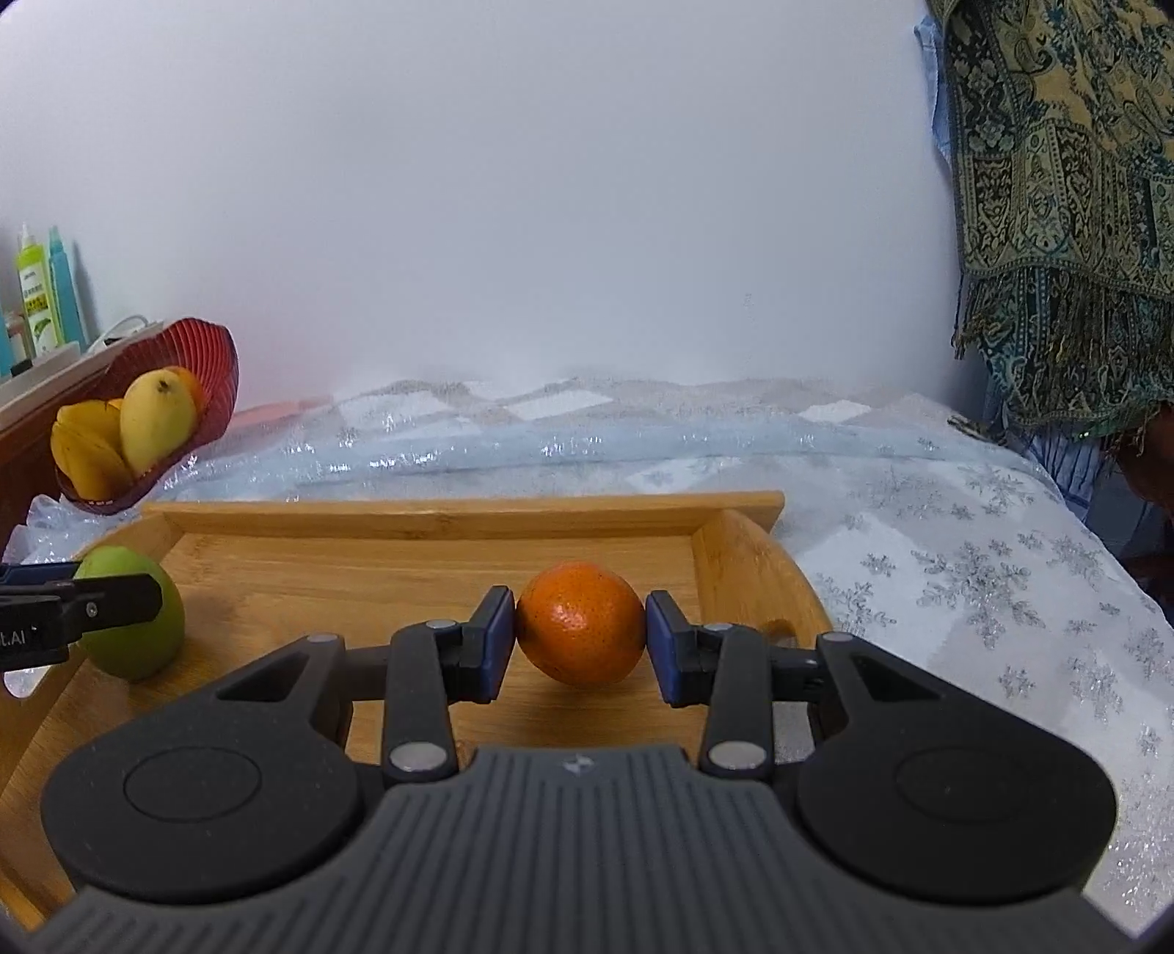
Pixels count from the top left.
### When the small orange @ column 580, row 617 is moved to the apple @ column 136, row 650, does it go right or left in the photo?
left

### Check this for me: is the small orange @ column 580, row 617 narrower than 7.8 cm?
yes

